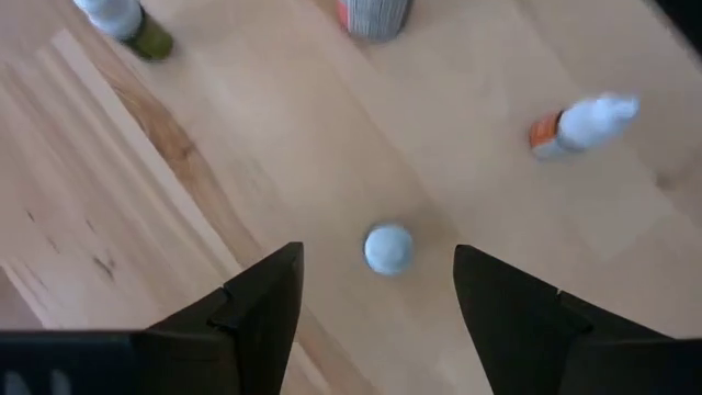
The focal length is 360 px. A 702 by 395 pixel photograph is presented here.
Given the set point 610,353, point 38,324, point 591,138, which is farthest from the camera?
point 38,324

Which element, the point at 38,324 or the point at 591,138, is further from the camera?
the point at 38,324

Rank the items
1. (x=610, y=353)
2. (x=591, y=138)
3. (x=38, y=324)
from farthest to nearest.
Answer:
(x=38, y=324) > (x=591, y=138) > (x=610, y=353)

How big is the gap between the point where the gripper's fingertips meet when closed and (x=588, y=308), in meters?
0.055

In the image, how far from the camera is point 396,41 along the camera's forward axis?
0.170 meters

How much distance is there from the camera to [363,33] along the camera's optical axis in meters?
0.162

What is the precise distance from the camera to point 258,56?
17.2 centimetres

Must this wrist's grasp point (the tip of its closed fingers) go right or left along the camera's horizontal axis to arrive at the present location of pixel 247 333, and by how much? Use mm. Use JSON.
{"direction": "left", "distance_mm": 29}

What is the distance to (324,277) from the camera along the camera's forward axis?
0.169m

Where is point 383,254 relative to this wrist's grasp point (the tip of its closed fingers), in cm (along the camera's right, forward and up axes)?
(0.1, 1.9, 0.0)

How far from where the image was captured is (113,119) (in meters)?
0.171

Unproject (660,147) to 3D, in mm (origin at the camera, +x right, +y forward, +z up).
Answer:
(146, 167, 25)

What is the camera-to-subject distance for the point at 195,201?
170 mm

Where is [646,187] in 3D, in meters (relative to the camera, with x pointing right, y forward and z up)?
(0.139, 0.167, 0.006)

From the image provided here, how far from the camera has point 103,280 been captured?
0.551 feet

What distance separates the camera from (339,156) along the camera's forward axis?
0.170 meters

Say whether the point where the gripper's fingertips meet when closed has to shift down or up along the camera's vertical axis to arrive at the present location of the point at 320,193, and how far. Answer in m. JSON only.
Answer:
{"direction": "up", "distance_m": 0.022}

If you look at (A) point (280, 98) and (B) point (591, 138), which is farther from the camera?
(A) point (280, 98)

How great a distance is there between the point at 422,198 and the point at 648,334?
4.52 inches

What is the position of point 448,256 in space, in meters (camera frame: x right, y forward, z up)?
(0.045, 0.169, -0.026)

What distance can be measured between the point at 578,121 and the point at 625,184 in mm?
63

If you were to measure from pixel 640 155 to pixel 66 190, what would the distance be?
275mm

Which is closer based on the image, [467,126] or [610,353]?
[610,353]

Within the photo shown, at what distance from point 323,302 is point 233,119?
9.7cm

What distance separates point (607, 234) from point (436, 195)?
0.084 metres

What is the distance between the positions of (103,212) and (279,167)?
8.8 centimetres

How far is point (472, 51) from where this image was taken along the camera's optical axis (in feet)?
0.557
